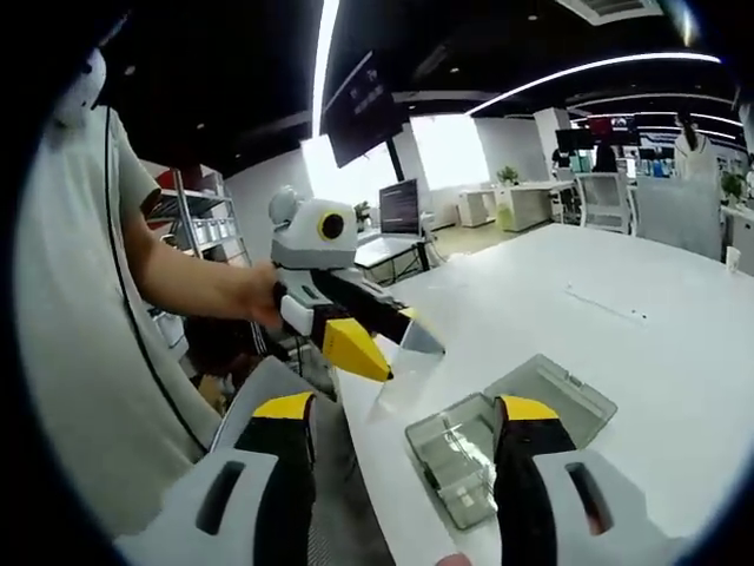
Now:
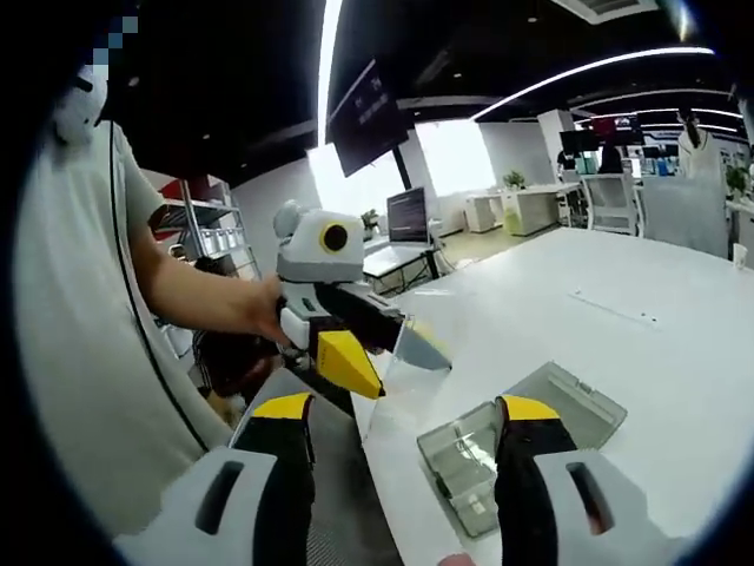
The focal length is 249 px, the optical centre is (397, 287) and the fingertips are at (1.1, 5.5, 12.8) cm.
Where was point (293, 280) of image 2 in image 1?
[290, 266]
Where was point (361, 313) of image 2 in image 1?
[358, 299]
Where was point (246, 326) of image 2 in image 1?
[238, 311]
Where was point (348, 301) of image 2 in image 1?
[344, 287]
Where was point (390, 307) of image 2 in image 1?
[385, 294]
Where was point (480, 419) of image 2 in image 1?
[468, 410]
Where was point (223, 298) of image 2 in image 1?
[214, 284]
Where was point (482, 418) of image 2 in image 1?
[470, 409]
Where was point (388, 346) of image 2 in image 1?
[385, 331]
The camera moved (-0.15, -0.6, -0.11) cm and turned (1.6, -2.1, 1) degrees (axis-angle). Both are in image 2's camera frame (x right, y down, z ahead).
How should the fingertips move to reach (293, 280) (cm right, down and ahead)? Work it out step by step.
Same point in image 1: (290, 266)
Lens distortion: small
Without the rotation = (290, 266) rotated by (-1.6, 2.1, -1) degrees = (301, 275)
Shift in x = 301 - 293 = 8 px, too small to triangulate
Depth by eye ≈ 20.0 cm
Right of the camera ≈ -8.9 cm
Down from the camera ≈ -0.6 cm
From the fingertips = (right, down, depth) - fingertips = (-8.9, -0.6, 20.0) - (1.1, 5.5, 12.8) = (-10.0, -6.1, 7.2) cm
Between the fingers? no
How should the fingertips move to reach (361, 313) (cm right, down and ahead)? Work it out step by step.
Same point in image 1: (358, 299)
Lens distortion: small
Without the rotation = (358, 299) rotated by (-1.6, 2.1, -1) degrees = (368, 307)
Shift in x = 368 - 361 = 7 px, too small to triangulate
Depth by eye ≈ 20.7 cm
Right of the camera = (x - centre x) × depth / focal length = (361 - 397) × 20.7 / 249 = -3.0 cm
Down from the camera = (y - centre y) × depth / focal length = (313 - 287) × 20.7 / 249 = 2.2 cm
From the fingertips = (right, down, depth) - fingertips = (-3.0, 2.2, 20.7) - (1.1, 5.5, 12.8) = (-4.1, -3.3, 7.9) cm
Between the fingers? no
